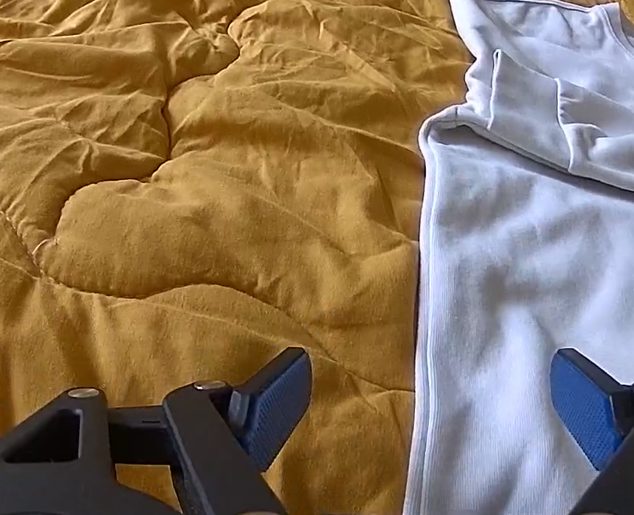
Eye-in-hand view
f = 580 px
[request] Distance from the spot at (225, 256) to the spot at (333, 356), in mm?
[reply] I get 54 millimeters.
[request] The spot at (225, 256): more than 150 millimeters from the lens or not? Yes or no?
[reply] yes
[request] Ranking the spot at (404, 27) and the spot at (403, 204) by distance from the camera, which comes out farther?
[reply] Looks like the spot at (404, 27).
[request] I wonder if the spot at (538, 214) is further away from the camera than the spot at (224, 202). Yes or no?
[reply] yes
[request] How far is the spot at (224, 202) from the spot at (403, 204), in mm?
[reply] Close to 89 millimeters.
